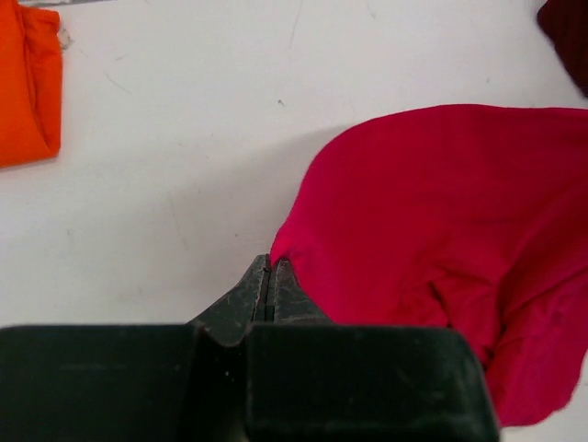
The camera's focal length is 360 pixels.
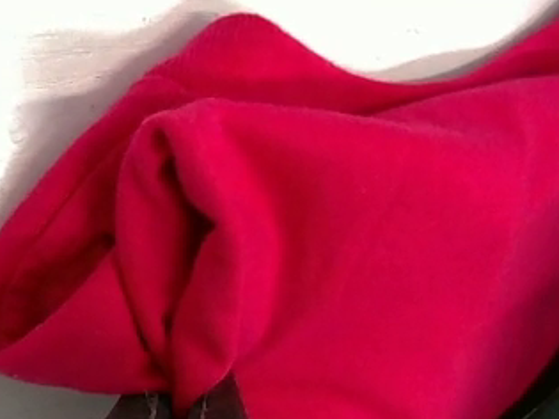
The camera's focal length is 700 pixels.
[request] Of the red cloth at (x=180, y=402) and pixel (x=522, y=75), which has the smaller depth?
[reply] the red cloth at (x=180, y=402)
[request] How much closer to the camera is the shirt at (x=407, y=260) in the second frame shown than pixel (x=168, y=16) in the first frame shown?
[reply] 10.8 in
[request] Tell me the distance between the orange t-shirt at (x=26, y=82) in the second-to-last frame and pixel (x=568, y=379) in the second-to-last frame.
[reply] around 23.6 in
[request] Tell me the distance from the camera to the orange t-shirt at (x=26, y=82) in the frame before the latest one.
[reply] around 14.6 in
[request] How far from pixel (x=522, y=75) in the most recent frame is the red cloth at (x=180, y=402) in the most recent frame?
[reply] around 5.4 in
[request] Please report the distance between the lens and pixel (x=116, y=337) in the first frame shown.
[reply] around 1.3 in
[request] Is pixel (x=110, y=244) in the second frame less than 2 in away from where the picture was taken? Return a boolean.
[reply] false
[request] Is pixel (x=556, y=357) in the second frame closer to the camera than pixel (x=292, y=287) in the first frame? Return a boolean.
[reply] false
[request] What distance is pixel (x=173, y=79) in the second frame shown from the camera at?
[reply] around 4.9 in
